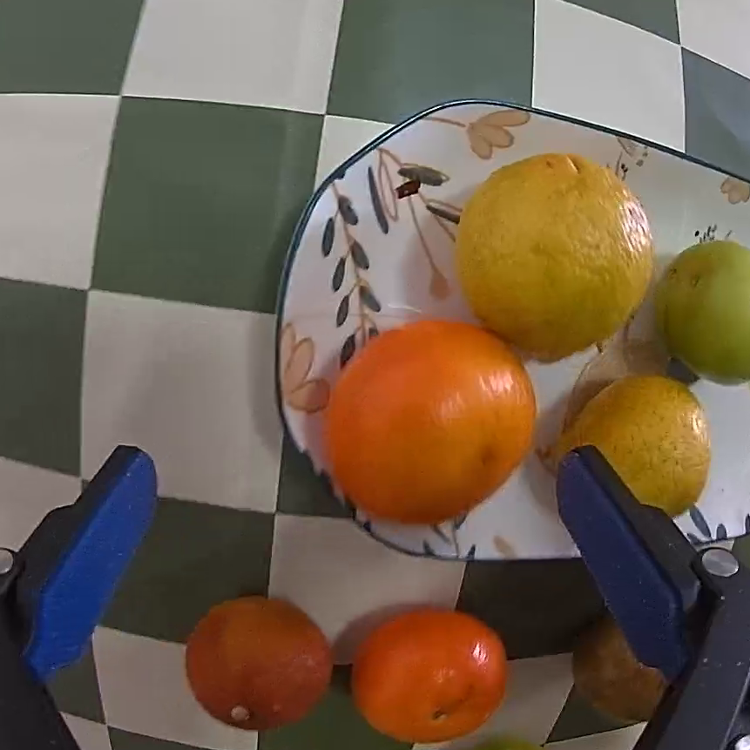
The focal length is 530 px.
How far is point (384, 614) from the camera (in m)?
0.197
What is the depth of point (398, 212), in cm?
17.8
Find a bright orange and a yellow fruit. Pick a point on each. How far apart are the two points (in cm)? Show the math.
Bright orange: pixel (428, 416), depth ~ 13.3 cm
Yellow fruit: pixel (554, 247), depth ~ 13.3 cm
Offset across the image ~ 5.5 cm
Depth offset = 13.3 - 13.3 = 0.0 cm
Straight-line distance = sqrt(offset across the image**2 + depth offset**2) = sqrt(5.5**2 + 0.0**2) = 5.5 cm
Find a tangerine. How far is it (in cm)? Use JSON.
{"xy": [259, 660], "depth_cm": 14.7}
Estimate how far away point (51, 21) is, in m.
0.176
